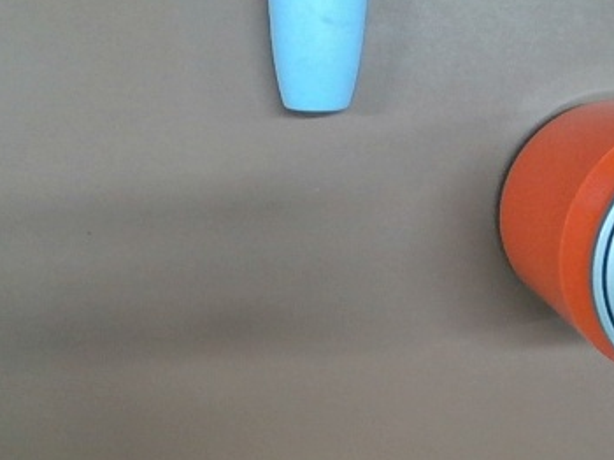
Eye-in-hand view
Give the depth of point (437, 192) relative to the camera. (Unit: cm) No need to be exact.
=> Depth: 60 cm.
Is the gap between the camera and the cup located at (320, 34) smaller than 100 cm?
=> Yes.
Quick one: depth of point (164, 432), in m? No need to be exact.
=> 0.65 m, roughly.
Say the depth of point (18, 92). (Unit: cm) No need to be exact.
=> It's roughly 59 cm from the lens.
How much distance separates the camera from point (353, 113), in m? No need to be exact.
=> Roughly 0.59 m.
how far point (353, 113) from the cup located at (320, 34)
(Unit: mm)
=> ~92 mm
